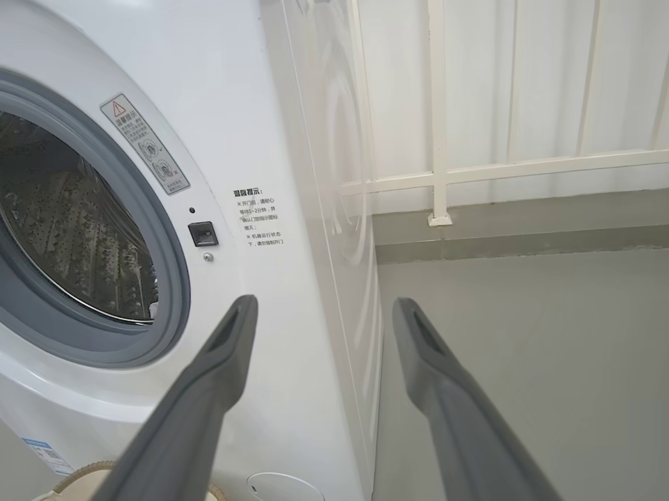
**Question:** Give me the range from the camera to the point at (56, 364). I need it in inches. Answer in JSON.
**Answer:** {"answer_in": 15.7}

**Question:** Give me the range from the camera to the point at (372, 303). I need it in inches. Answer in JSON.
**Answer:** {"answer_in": 22.5}

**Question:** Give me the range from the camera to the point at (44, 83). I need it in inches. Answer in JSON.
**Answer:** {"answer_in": 9.2}

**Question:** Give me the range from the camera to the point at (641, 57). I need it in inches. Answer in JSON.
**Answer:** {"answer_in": 31.3}

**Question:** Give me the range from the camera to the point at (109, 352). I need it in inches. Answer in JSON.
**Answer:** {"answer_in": 14.7}

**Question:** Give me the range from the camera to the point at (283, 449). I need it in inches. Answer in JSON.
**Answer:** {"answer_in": 14.1}

